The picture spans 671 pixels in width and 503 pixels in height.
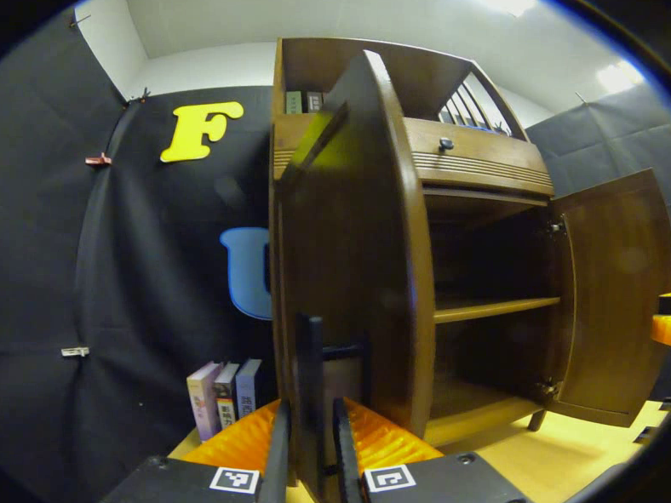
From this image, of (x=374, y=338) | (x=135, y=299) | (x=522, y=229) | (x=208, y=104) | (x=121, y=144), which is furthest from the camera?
(x=208, y=104)

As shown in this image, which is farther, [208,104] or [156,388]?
[208,104]

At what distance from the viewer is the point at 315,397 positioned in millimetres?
102

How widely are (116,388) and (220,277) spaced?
1.804 feet

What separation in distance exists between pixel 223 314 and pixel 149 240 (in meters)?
0.353

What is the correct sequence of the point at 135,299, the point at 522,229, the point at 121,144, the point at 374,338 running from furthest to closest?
the point at 121,144
the point at 135,299
the point at 522,229
the point at 374,338

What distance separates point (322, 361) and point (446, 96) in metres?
1.074

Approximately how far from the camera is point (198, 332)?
27.15 inches

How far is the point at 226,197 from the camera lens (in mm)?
806

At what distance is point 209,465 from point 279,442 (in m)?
0.031

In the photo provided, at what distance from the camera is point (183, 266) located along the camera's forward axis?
28.20 inches

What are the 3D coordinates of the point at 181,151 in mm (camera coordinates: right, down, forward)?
(-528, -419, 795)

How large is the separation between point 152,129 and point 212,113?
24.8 cm

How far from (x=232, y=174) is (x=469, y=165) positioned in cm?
71.7

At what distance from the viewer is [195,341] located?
2.229 feet

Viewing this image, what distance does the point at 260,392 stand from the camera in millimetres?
458

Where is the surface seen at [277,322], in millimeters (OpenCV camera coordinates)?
(-78, 109, 351)

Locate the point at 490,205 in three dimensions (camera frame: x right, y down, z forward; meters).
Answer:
(0.311, -0.108, 0.478)

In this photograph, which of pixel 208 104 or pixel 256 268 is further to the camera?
pixel 208 104

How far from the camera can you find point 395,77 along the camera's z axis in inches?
28.43

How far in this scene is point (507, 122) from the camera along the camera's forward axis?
0.536 metres

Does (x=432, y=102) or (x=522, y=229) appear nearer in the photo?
(x=522, y=229)

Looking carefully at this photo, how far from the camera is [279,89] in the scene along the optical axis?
1.554ft
